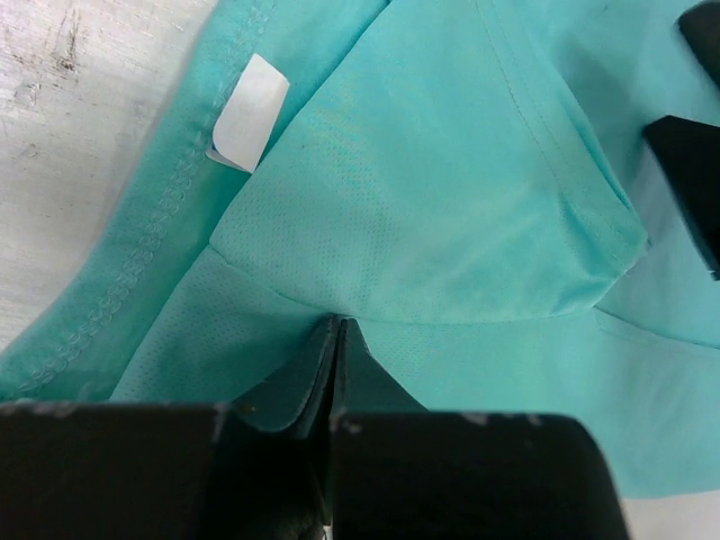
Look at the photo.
**Question:** is the camera less than 8 cm away from the teal cloth at pixel (x=349, y=259)
A) No
B) Yes
**Answer:** A) No

**Question:** Tell me if the white label at pixel (x=250, y=113) is nearer to the camera than 5.7 cm.
A) No
B) Yes
**Answer:** A) No

**Question:** Tell me if pixel (x=102, y=316) is nearer to the camera than 6 cm.
A) Yes
B) No
**Answer:** B) No

**Question:** How far back from the lens is pixel (x=538, y=452)?
A) 3 cm
B) 1 cm
**Answer:** A) 3 cm

